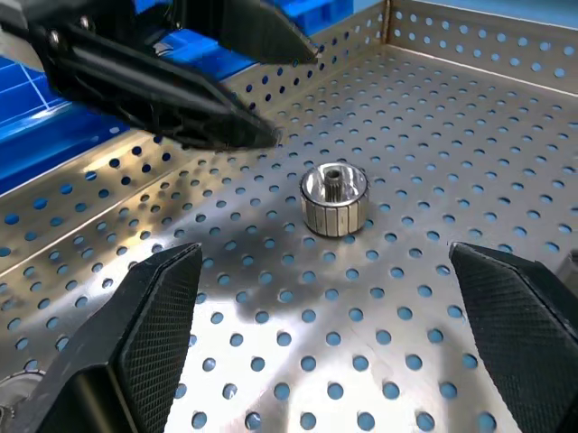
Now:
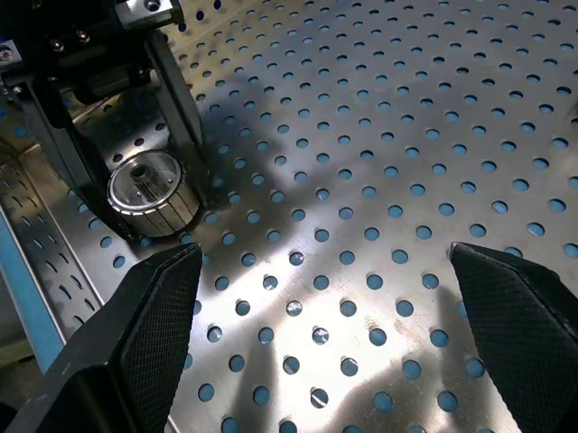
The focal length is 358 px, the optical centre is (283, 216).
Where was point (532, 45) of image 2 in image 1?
[484, 226]
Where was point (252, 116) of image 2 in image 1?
hidden
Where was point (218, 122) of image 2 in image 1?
hidden
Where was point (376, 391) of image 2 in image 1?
out of view
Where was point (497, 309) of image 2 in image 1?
on the gripper
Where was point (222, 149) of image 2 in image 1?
hidden
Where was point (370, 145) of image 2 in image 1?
[314, 349]
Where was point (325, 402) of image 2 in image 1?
out of view
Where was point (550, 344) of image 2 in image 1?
on the gripper
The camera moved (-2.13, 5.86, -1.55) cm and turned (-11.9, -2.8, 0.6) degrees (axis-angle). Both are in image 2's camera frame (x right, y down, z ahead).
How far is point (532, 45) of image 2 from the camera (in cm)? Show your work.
Same point in image 1: (484, 226)
Lens distortion: small
With the camera's turn undone = (484, 226) rotated by (11.9, 2.8, -0.6) degrees = (511, 148)
Shift in y = 148 - 45 = 103 px
Pixels from centre = 148 - 216 = -68 px
Depth = (focal length × move down - pixels from centre × move ahead) / shift = (358 × 5.86 - (-68) × (-1.55)) / 103 = (2097.88 - 105.4) / 103 = 1992.48 / 103 = 19.3 cm
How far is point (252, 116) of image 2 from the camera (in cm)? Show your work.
Same point in image 1: hidden, so can't triangulate
Depth ≈ 19.8 cm
